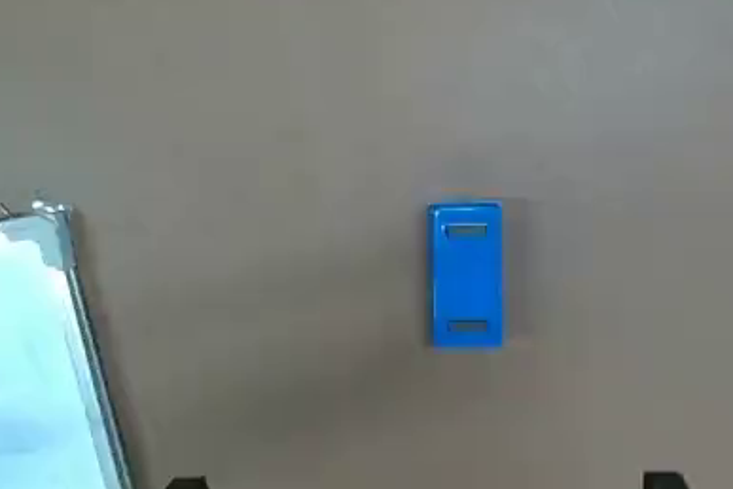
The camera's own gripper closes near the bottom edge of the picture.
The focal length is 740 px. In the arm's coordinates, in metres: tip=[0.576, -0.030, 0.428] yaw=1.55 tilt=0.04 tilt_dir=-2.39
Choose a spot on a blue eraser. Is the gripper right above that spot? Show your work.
Blue eraser: pixel (464, 228)
Going straight down, the gripper lands at: (479, 249)
Error right in the image ≈ -0.010 m
Error up in the image ≈ 0.015 m
Image right, in the arm's axes = (cos(yaw), sin(yaw)) = (cos(1.55), sin(1.55)) = (0.021, 1.000)
Image up, in the arm's axes = (-sin(yaw), cos(yaw)) = (-1.000, 0.021)
Move = error right × image right + error up × image up = -0.010 × (0.021, 1.000) + 0.015 × (-1.000, 0.021) = (-0.015, -0.010) m
New position = tip + move = (0.576, -0.030) + (-0.015, -0.010) = (0.561, -0.040) m
Distance to move = √((-0.015)² + (-0.010)²) = 0.018 m
Lined up (within 0.02 m)? 0.018 < 0.02, so yes
